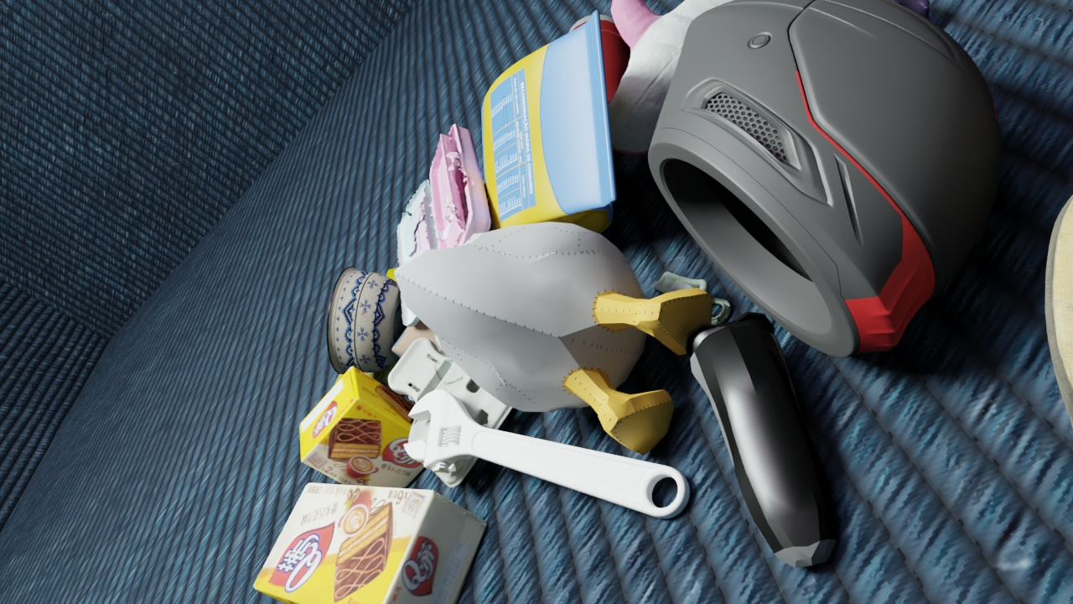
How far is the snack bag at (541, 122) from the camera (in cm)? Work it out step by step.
Edge pixels: (587, 16), (604, 230)
Actual size across the line of sight ~ 19.2 cm
Size in the image = sqrt((604 - 587)**2 + (230 - 16)**2) = 215 px
Focal length ~ 770 px
Depth = focal length * actual size / size in the image = 770 * 19.2 / 215 = 68.8 cm
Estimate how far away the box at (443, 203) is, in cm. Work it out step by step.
Edge pixels: (453, 124), (453, 247)
Actual size across the line of sight ~ 12.8 cm
Size in the image = 247 - 124 = 123 px
Depth = focal length * actual size / size in the image = 770 * 12.8 / 123 = 80.1 cm
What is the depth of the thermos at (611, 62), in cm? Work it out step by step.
Edge pixels: (576, 21), (614, 95)
Actual size across the line of sight ~ 9.5 cm
Size in the image = sqrt((614 - 576)**2 + (95 - 21)**2) = 83 px
Depth = focal length * actual size / size in the image = 770 * 9.5 / 83 = 88.1 cm
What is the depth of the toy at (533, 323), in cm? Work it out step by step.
Edge pixels: (400, 293), (672, 400)
Actual size across the line of sight ~ 22.4 cm
Size in the image = sqrt((672 - 400)**2 + (400 - 293)**2) = 292 px
Depth = focal length * actual size / size in the image = 770 * 22.4 / 292 = 59.1 cm
